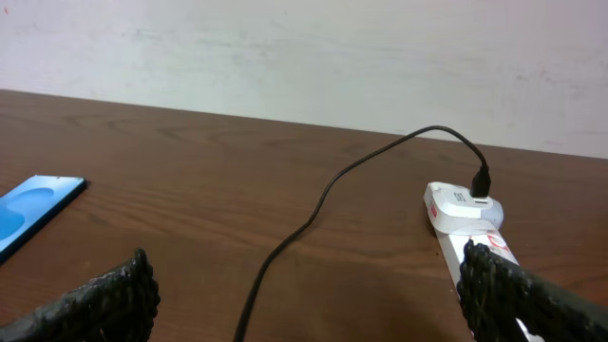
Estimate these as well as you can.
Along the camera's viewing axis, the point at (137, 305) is 8.6 cm out.
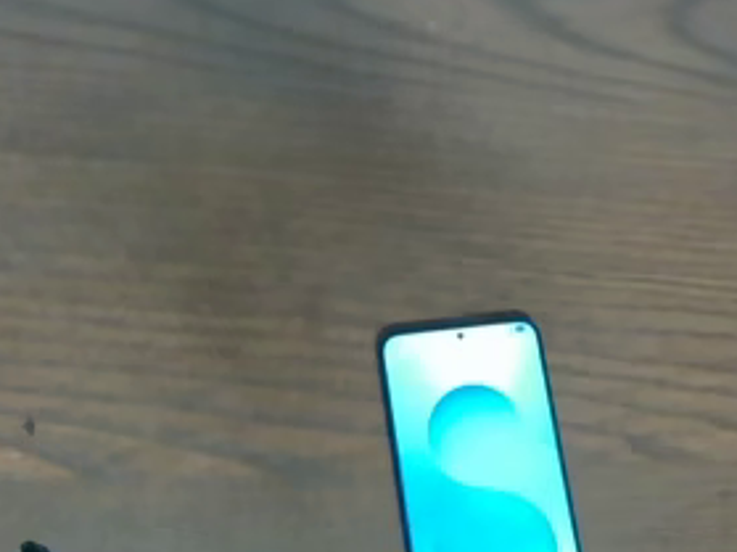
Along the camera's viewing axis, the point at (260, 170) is 40.9 cm out.
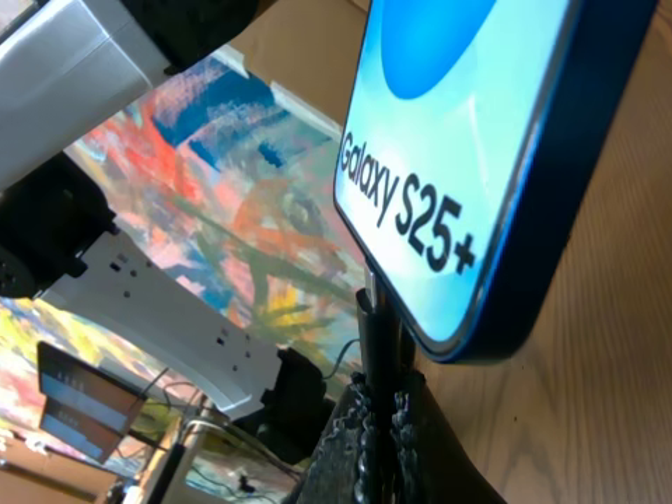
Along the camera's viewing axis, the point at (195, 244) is 124.2 cm out.
